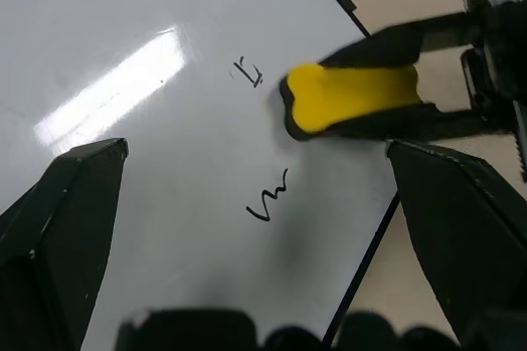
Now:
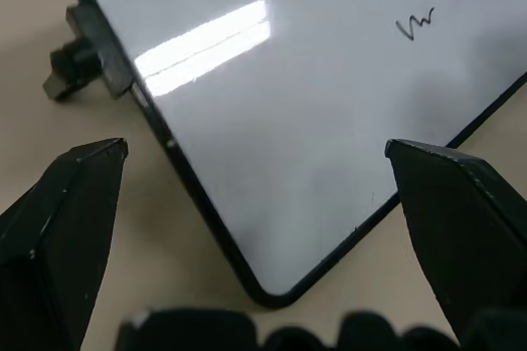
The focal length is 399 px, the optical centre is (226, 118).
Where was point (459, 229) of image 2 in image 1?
on the gripper
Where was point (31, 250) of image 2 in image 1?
on the gripper
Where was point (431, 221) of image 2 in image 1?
on the gripper
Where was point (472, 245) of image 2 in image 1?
on the gripper
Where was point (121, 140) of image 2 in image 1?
on the gripper
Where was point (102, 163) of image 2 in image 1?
on the gripper
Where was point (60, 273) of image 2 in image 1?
on the gripper
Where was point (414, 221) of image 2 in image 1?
on the gripper
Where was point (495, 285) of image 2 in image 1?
on the gripper
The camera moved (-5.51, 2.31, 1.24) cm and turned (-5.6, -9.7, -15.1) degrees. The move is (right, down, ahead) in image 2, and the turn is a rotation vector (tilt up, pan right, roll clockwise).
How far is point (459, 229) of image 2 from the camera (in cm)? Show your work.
Match in image 1: it moves with the camera, so can't triangulate
Estimated depth ≈ 7.3 cm
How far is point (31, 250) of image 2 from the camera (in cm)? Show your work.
Match in image 1: it moves with the camera, so can't triangulate
Estimated depth ≈ 5.9 cm
